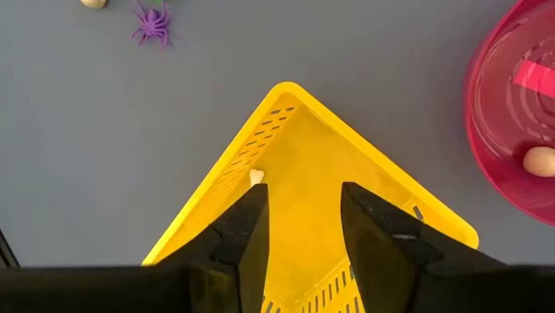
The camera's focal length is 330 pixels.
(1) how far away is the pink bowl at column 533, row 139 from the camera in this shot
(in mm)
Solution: Roughly 174mm from the viewpoint.
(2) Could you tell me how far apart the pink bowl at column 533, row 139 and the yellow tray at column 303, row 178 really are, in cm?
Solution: ~12.5cm
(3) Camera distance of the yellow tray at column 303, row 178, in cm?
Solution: Close to 21.1cm.
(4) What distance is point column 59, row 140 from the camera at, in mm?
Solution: Somewhere near 251mm.
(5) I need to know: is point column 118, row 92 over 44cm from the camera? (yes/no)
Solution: no
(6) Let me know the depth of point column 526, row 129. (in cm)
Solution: The camera is 17.4cm from point column 526, row 129.
